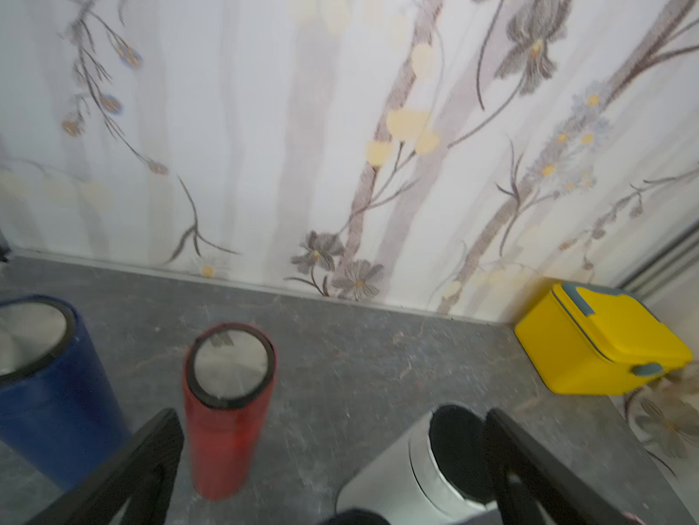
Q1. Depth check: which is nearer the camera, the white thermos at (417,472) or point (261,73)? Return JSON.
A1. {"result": "white thermos at (417,472)"}

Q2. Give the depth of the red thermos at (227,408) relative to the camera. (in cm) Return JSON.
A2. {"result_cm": 17.9}

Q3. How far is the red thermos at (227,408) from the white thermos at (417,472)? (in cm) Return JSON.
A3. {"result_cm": 13.9}

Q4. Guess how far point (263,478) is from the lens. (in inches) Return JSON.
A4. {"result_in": 13.4}

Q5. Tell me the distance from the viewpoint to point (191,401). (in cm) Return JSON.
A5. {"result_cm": 18.4}

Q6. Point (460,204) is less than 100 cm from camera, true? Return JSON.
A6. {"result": true}

